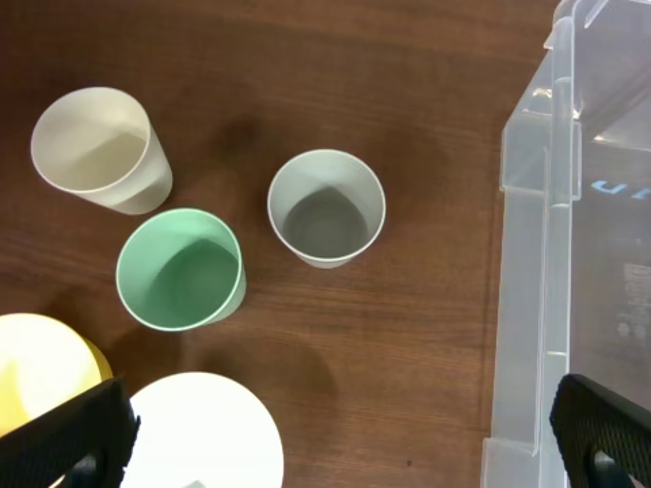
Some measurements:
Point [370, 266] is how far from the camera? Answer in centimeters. 36.5
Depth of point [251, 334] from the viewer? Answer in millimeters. 352
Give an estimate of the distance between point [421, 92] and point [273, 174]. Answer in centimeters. 15.7
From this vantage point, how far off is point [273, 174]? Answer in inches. 15.1
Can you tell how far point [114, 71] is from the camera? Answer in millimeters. 408
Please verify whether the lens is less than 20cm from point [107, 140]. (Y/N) N
